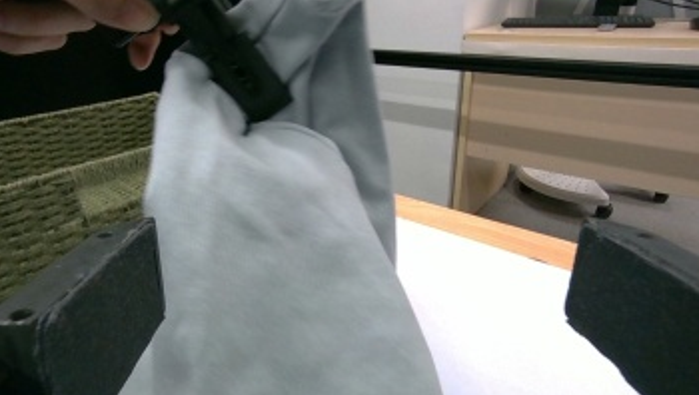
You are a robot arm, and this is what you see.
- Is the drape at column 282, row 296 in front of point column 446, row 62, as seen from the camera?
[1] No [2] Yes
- 2
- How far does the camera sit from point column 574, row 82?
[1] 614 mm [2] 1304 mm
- 2
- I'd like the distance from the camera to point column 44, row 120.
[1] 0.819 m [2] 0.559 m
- 2
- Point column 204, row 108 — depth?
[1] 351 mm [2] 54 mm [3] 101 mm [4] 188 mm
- 4
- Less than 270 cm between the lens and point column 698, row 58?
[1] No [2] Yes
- 2
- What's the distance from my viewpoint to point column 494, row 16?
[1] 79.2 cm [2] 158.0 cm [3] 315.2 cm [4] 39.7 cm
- 2
